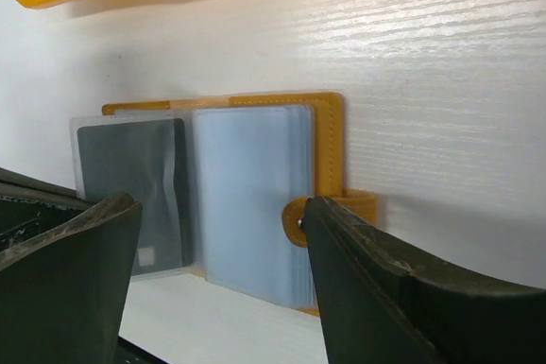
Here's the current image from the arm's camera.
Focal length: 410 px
Along the tool's pointing axis, how far past the tip is the tan-orange card holder at (326, 102)? (Unit: inches) A rough figure will do. Reply in plain English.
2 inches or so.

Is the gripper's aim off the tan-orange card holder at (326, 102) by no more than 1 inch?
no

